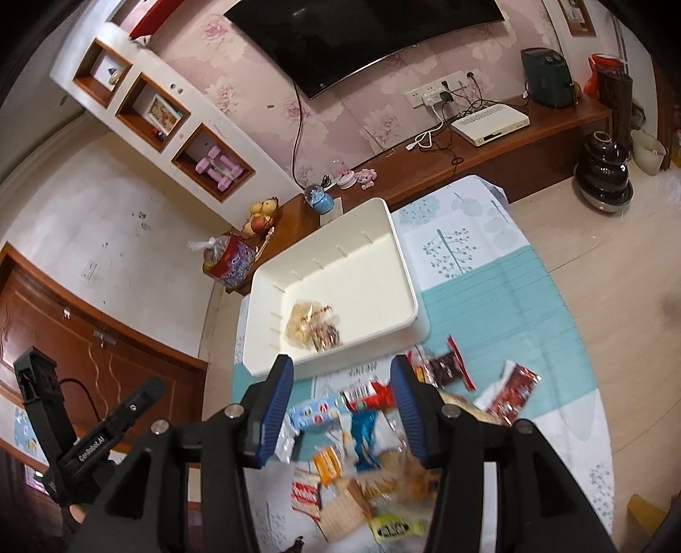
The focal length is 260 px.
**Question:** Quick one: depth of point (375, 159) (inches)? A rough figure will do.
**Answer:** 48 in.

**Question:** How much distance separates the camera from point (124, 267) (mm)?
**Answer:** 1560 mm.

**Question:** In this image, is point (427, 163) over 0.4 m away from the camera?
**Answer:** Yes.

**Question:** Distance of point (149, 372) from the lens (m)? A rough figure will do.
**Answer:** 1.61 m.

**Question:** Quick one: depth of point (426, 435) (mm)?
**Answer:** 69 mm.

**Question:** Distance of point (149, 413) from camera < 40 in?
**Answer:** No.

